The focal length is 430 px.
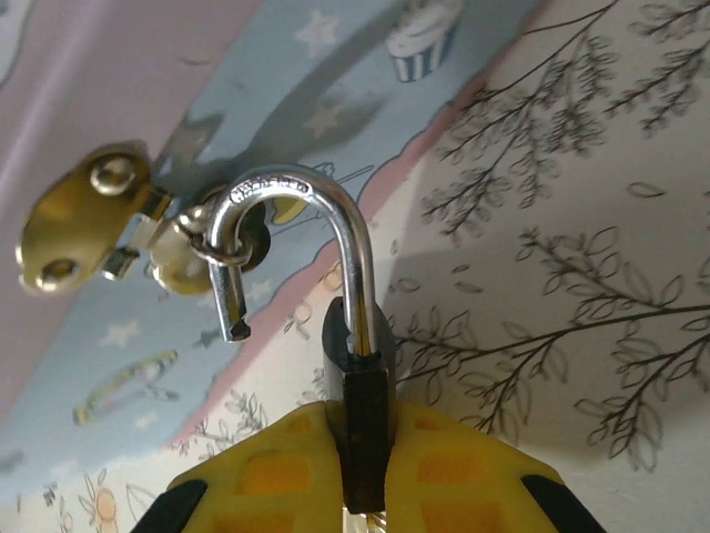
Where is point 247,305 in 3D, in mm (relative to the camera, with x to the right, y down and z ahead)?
(-31, 11, 124)

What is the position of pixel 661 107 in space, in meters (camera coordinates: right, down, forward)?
(0.057, -0.030, 0.080)

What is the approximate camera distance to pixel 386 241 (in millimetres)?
105

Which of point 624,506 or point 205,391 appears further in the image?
point 205,391

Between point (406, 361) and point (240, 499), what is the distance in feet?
0.16

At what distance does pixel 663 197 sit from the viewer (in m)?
0.08

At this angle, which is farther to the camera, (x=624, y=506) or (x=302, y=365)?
(x=302, y=365)

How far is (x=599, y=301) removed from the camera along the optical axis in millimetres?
82

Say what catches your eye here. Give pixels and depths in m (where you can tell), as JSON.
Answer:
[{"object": "padlock", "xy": [362, 372], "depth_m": 0.076}, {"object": "shackle", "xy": [337, 218], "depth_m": 0.078}, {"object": "brass hasp", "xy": [82, 234]}, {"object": "bench", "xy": [578, 222], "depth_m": 0.085}, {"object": "tin", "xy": [277, 78]}]

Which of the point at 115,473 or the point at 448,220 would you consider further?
the point at 115,473

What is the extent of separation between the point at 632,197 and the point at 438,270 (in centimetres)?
4.0

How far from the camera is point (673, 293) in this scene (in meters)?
0.08

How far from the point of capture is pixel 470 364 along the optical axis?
93 mm

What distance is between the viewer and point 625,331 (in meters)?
0.08

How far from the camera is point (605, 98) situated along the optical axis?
3.33 inches

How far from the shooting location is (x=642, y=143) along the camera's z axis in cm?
8.1

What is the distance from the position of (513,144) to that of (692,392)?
0.06 m
